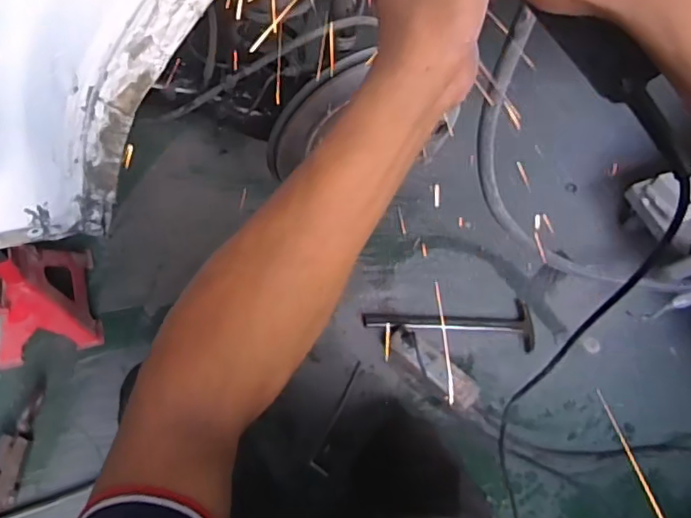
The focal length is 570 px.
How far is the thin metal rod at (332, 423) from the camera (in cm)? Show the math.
Edges: (357, 360), (323, 476)
True size ~ 21.2 cm
Apparent size = sqrt((357 - 323)**2 + (476 - 360)**2) = 121 px
Distance = focal length * true size / apparent size = 570 * 21.2 / 121 = 99.9 cm
